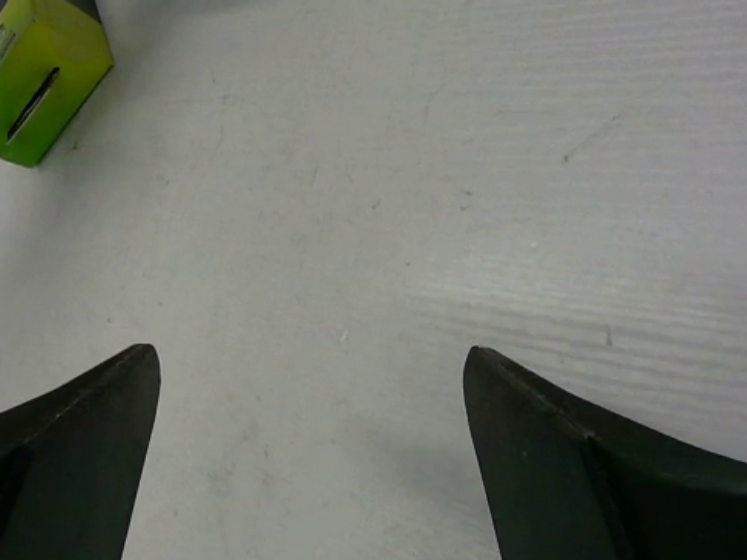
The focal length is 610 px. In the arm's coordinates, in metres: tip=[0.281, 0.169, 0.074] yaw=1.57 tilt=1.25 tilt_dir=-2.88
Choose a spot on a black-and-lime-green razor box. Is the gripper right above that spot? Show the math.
Black-and-lime-green razor box: at (29, 54)
Going straight down, the gripper lands at: (435, 378)
Error right in the image ≈ -0.223 m
Error up in the image ≈ 0.200 m
Image right, in the arm's axes = (cos(yaw), sin(yaw)) = (cos(1.57), sin(1.57)) = (0.001, 1.000)
Image up, in the arm's axes = (-sin(yaw), cos(yaw)) = (-1.000, 0.001)
Move = error right × image right + error up × image up = -0.223 × (0.001, 1.000) + 0.200 × (-1.000, 0.001) = (-0.200, -0.223) m
Goal = tip + move = (0.281, 0.169) + (-0.200, -0.223) = (0.081, -0.054) m
Distance to move = √((-0.200)² + (-0.223)²) = 0.300 m
Lined up (within 0.02 m)? 0.300 ≥ 0.02, so no
